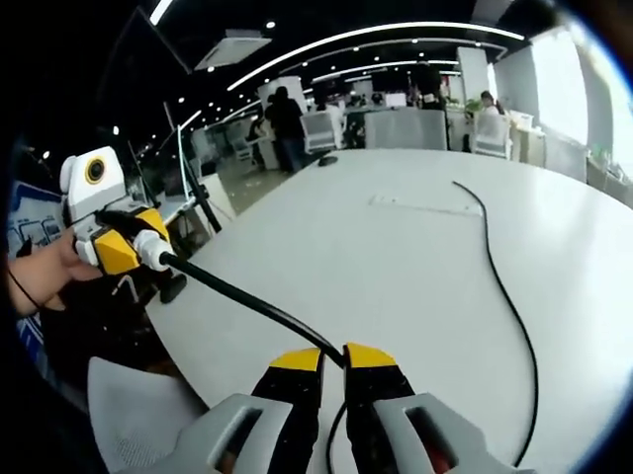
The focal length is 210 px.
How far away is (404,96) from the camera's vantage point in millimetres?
2605

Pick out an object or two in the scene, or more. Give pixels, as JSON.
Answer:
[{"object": "gland", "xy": [153, 251]}, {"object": "cable", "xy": [252, 302]}]

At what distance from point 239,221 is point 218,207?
1.470 metres

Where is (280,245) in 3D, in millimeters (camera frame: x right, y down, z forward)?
(-109, 0, 490)

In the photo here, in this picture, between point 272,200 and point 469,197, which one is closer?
point 469,197

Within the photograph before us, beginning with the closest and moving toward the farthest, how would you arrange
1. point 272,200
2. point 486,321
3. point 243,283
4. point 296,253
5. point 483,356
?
point 483,356
point 486,321
point 243,283
point 296,253
point 272,200

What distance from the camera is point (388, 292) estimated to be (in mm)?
313

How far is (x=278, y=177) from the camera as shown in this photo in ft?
11.554

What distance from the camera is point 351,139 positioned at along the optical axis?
2.586 m

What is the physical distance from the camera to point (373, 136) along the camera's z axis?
3.321ft

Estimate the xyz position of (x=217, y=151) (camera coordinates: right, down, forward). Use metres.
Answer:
(-2.749, -2.364, 4.369)

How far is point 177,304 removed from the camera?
0.399 m

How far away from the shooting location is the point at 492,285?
0.847 ft

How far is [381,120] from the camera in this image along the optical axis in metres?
0.959

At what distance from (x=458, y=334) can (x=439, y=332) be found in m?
0.028

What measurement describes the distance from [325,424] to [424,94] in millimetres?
3229

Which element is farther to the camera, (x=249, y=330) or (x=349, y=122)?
(x=349, y=122)

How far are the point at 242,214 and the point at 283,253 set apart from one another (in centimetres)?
34.2
